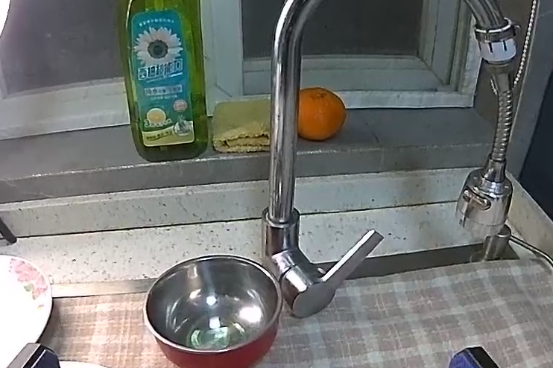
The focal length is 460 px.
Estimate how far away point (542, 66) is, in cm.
50.7
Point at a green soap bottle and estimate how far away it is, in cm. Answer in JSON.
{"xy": [160, 45], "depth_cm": 45.4}
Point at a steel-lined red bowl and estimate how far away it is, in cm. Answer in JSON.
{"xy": [214, 311], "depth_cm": 40.1}
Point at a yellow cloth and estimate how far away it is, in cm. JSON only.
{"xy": [239, 123], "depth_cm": 55.4}
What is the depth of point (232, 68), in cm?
61.5
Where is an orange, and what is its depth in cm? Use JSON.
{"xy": [322, 112], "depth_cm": 54.4}
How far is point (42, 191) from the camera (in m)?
0.55
